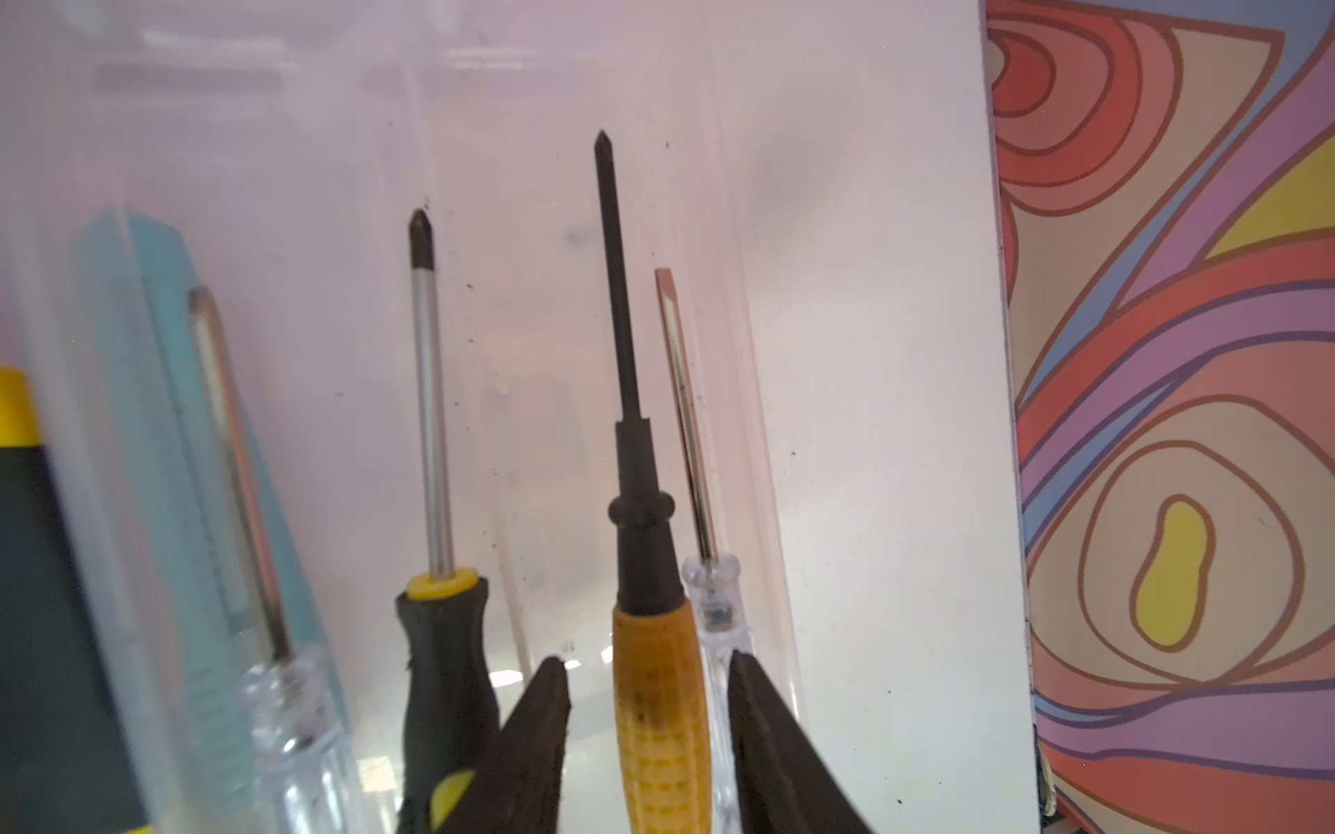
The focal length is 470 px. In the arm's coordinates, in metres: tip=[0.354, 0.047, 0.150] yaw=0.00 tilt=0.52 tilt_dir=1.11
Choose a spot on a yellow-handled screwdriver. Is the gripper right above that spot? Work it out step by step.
Yellow-handled screwdriver: pixel (669, 722)
Going straight down, the gripper lands at: (627, 661)
Error right in the image ≈ 0.008 m
Error up in the image ≈ -0.012 m
Image right, in the arm's axes = (cos(yaw), sin(yaw)) = (cos(0.00), sin(0.00)) = (1.000, 0.000)
Image up, in the arm's axes = (-sin(yaw), cos(yaw)) = (0.000, 1.000)
Move = error right × image right + error up × image up = 0.008 × (1.000, 0.000) + (-0.012) × (0.000, 1.000) = (0.008, -0.012) m
New position = tip + move = (0.354, 0.047) + (0.008, -0.012) = (0.362, 0.035) m
Distance to move = √(0.008² + (-0.012)²) = 0.014 m
Lined up (within 0.02 m)? 0.014 < 0.02, so yes
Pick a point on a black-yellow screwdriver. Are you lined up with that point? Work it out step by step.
Black-yellow screwdriver: pixel (452, 719)
Going straight down, the gripper lands at: (627, 661)
Error right in the image ≈ -0.036 m
Error up in the image ≈ -0.007 m
Image right, in the arm's axes = (cos(yaw), sin(yaw)) = (cos(0.00), sin(0.00)) = (1.000, 0.000)
Image up, in the arm's axes = (-sin(yaw), cos(yaw)) = (0.000, 1.000)
Move = error right × image right + error up × image up = -0.036 × (1.000, 0.000) + (-0.007) × (0.000, 1.000) = (-0.036, -0.007) m
New position = tip + move = (0.354, 0.047) + (-0.036, -0.007) = (0.318, 0.040) m
Distance to move = √((-0.036)² + (-0.007)²) = 0.037 m
Lined up (within 0.02 m)? 0.037 ≥ 0.02, so no
